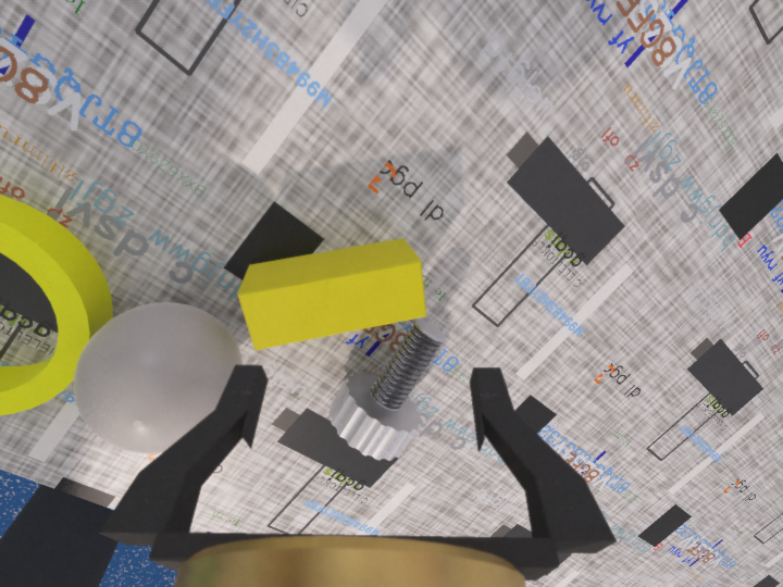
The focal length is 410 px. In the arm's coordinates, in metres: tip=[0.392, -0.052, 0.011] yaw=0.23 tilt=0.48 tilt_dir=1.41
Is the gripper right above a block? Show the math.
Block: pixel (332, 292)
Going straight down, the gripper lands at: (353, 310)
Offset right in the picture ≈ -0.009 m
Offset up in the picture ≈ 0.009 m
Picture right, in the arm's axes = (cos(yaw), sin(yaw)) = (cos(0.23), sin(0.23)) = (0.974, 0.228)
Picture up, in the arm's axes = (-sin(yaw), cos(yaw)) = (-0.228, 0.974)
Move = offset right × picture right + offset up × picture up = -0.009 × (0.974, 0.228) + 0.009 × (-0.228, 0.974) = (-0.011, 0.007) m
Target = tip + move = (0.392, -0.052) + (-0.011, 0.007) = (0.381, -0.045) m
Length of the move = √((-0.011)² + 0.007²) = 0.013 m
Lined up (within 0.02 m)? 0.013 < 0.02, so yes
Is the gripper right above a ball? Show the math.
Ball: pixel (153, 375)
Going straight down, the gripper lands at: (353, 310)
Offset right in the picture ≈ -0.079 m
Offset up in the picture ≈ -0.011 m
Picture right, in the arm's axes = (cos(yaw), sin(yaw)) = (cos(0.23), sin(0.23)) = (0.974, 0.228)
Picture up, in the arm's axes = (-sin(yaw), cos(yaw)) = (-0.228, 0.974)
Move = offset right × picture right + offset up × picture up = -0.079 × (0.974, 0.228) + (-0.011) × (-0.228, 0.974) = (-0.074, -0.029) m
Target = tip + move = (0.392, -0.052) + (-0.074, -0.029) = (0.318, -0.081) m
Length of the move = √((-0.074)² + (-0.029)²) = 0.079 m
Lined up (within 0.02 m)? 0.079 ≥ 0.02, so no
